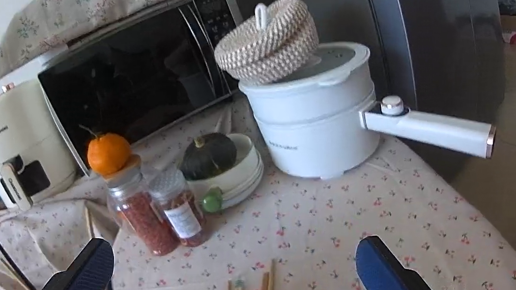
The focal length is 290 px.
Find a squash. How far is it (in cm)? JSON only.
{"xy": [211, 153], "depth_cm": 49.8}
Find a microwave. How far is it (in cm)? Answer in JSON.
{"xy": [129, 80], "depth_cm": 56.9}
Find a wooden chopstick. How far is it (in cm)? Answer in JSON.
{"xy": [264, 282], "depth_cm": 34.8}
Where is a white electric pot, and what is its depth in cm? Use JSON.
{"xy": [319, 119], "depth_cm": 41.6}
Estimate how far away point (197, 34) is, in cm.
59.4
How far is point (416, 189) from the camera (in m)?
0.376
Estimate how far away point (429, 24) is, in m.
0.467
